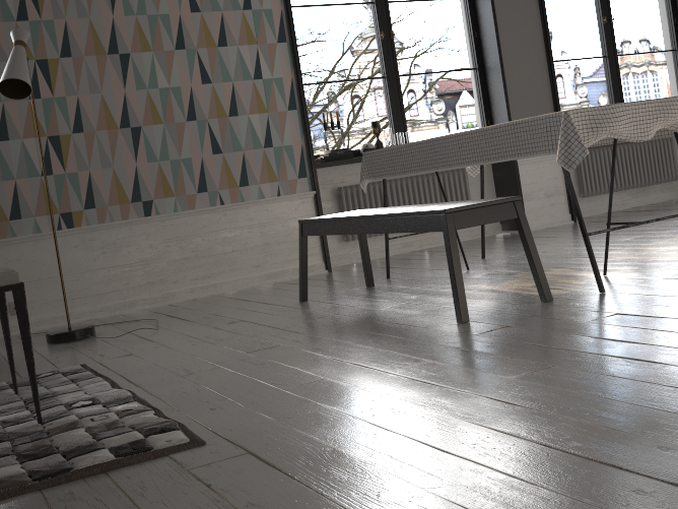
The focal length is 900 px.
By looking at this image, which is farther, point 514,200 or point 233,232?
point 233,232

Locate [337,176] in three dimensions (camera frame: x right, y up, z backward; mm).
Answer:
(-11, 602, -6892)

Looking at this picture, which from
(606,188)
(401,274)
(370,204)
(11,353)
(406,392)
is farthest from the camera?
(606,188)

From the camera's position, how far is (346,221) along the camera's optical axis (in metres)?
4.45

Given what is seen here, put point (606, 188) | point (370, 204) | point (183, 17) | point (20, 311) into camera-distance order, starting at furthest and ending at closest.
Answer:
point (606, 188) → point (370, 204) → point (183, 17) → point (20, 311)

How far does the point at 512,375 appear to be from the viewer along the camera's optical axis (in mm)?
2613

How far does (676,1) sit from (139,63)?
5.20 metres

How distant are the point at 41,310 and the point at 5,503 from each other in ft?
12.2

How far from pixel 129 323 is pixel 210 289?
3.04ft

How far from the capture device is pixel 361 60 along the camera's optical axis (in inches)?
1622

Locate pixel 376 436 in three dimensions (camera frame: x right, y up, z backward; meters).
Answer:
(0.09, -0.44, -2.23)

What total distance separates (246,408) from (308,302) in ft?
7.47

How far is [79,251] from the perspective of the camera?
5.80 metres

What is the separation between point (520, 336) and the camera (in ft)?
10.3

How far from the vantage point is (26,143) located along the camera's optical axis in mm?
5661

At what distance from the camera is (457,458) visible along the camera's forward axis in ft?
6.42

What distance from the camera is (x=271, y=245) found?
6357mm

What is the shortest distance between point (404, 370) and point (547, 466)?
3.62 feet

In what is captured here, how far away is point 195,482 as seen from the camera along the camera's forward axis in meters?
2.09

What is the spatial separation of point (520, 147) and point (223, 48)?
2.88 m

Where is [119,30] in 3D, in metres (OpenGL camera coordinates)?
(-1.45, 1.47, -5.89)

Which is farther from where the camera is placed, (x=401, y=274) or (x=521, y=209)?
(x=401, y=274)
